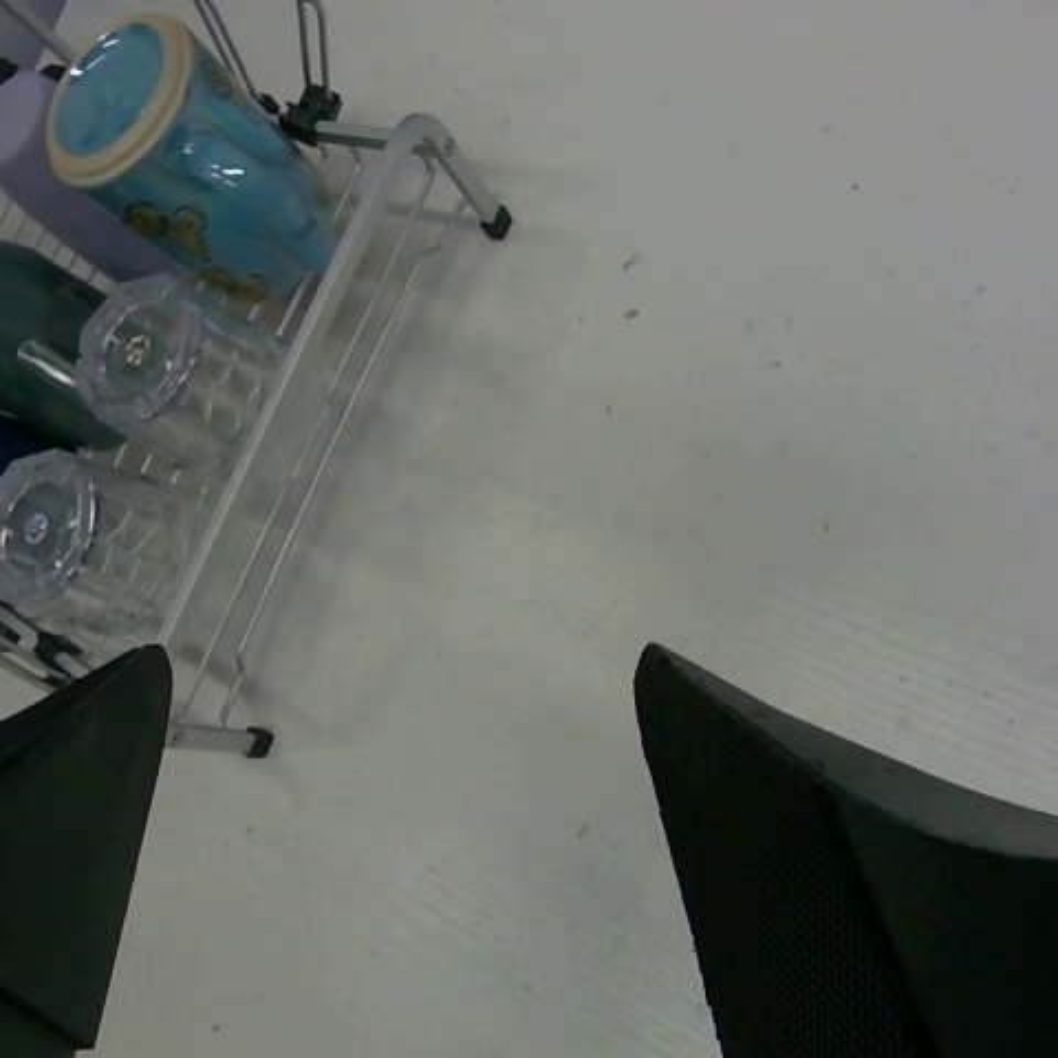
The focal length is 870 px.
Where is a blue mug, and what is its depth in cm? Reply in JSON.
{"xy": [155, 131], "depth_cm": 34.6}
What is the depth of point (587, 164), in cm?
43.5
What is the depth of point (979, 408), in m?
0.328
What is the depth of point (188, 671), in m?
0.474
